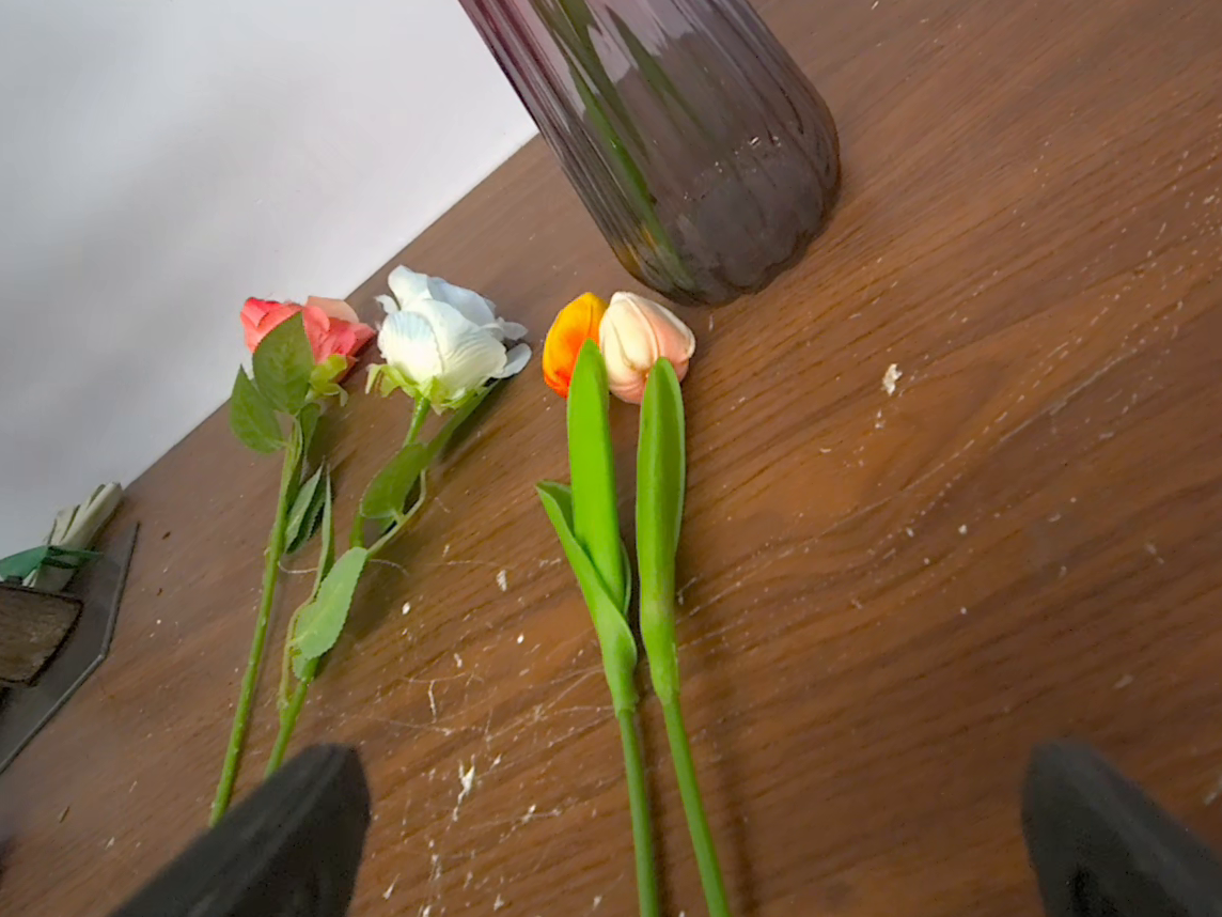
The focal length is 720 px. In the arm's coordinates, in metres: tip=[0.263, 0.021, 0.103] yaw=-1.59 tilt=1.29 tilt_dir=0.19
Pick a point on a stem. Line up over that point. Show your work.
Stem: pixel (675, 724)
Spot straight below the gripper: (951, 916)
Error right in the picture ≈ -0.058 m
Error up in the picture ≈ 0.044 m
Picture right, in the arm's axes = (cos(yaw), sin(yaw)) = (cos(-1.59), sin(-1.59)) = (-0.019, -1.000)
Picture up, in the arm's axes = (-sin(yaw), cos(yaw)) = (1.000, -0.019)
Move = error right · picture right + error up · picture up = -0.058 · (-0.019, -1.000) + 0.044 · (1.000, -0.019) = (0.045, 0.057) m
New position = tip + move = (0.263, 0.021) + (0.045, 0.057) = (0.308, 0.078) m
Length of the move = √(0.045² + 0.057²) = 0.073 m
Lined up before moving (within 0.02 m)? 0.073 ≥ 0.02, so no
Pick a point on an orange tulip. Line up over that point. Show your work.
Orange tulip: pixel (576, 327)
Spot straight below the gripper: (951, 916)
Error right in the picture ≈ -0.095 m
Error up in the picture ≈ 0.198 m
Picture right, in the arm's axes = (cos(yaw), sin(yaw)) = (cos(-1.59), sin(-1.59)) = (-0.019, -1.000)
Picture up, in the arm's axes = (-sin(yaw), cos(yaw)) = (1.000, -0.019)
Move = error right · picture right + error up · picture up = -0.095 · (-0.019, -1.000) + 0.198 · (1.000, -0.019) = (0.200, 0.091) m
New position = tip + move = (0.263, 0.021) + (0.200, 0.091) = (0.463, 0.112) m
Length of the move = √(0.200² + 0.091²) = 0.220 m
Lined up before moving (within 0.02 m)? 0.220 ≥ 0.02, so no
